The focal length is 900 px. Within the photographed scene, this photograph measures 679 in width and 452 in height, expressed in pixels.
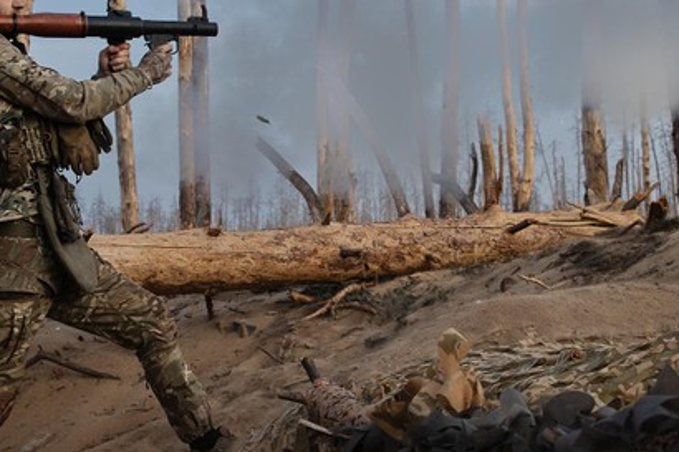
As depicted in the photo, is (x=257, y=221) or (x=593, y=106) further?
(x=257, y=221)

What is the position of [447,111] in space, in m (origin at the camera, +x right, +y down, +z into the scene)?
(2.49, -2.65, 20.52)

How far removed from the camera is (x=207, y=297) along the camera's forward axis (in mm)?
7301

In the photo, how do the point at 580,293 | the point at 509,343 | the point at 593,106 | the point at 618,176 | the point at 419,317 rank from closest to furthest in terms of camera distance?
the point at 509,343
the point at 580,293
the point at 419,317
the point at 593,106
the point at 618,176

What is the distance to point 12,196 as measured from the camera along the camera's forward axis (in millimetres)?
4023

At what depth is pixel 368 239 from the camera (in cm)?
743

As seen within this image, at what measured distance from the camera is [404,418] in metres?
2.14

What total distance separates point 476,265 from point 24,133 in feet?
14.9

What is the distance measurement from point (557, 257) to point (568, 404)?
16.9 ft

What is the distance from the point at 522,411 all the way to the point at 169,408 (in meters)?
2.95

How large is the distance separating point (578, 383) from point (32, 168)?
267cm

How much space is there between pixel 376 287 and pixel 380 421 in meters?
5.09

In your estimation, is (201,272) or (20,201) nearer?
(20,201)

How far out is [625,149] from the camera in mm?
35291

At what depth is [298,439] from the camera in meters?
3.18

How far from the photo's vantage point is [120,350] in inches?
275

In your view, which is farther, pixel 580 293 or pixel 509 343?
pixel 580 293

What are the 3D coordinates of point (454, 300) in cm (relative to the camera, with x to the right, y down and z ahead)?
(81, 51, 638)

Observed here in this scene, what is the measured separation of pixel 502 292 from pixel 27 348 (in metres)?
3.27

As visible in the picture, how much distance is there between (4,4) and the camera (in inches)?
165

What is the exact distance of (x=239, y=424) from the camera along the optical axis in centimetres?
502

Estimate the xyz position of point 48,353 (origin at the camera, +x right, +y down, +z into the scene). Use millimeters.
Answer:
(-2237, 969, 6968)

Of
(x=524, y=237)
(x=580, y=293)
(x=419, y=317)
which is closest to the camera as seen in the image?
(x=580, y=293)
